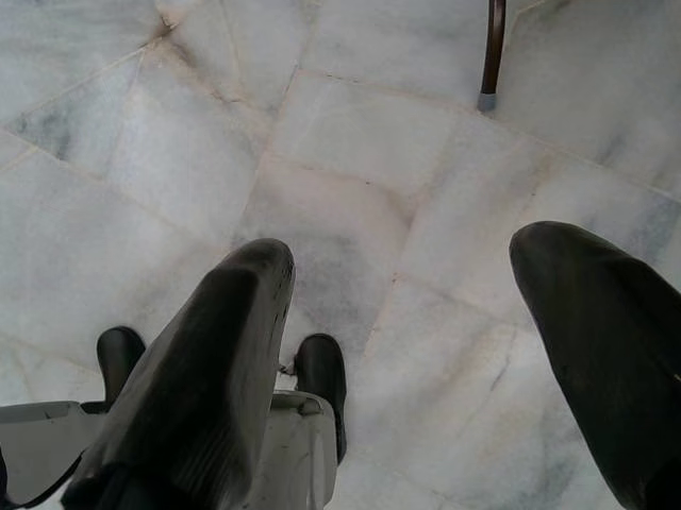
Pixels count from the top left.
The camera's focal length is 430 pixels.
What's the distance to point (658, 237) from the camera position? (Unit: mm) 644 millimetres
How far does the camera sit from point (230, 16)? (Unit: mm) 639 millimetres
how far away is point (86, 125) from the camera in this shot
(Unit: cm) 63.9 centimetres
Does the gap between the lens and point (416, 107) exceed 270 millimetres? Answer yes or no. Yes
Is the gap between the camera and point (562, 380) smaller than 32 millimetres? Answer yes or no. No
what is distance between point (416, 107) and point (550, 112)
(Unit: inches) 7.7 inches
